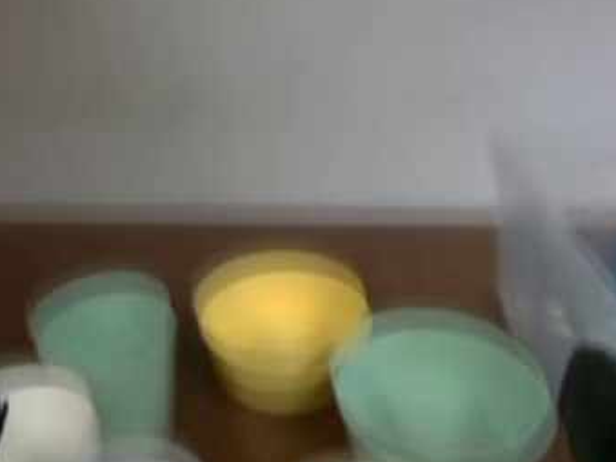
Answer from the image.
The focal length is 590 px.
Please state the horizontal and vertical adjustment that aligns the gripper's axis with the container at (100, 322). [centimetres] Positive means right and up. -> -11.8, -17.8
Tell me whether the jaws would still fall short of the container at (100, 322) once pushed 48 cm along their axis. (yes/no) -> no
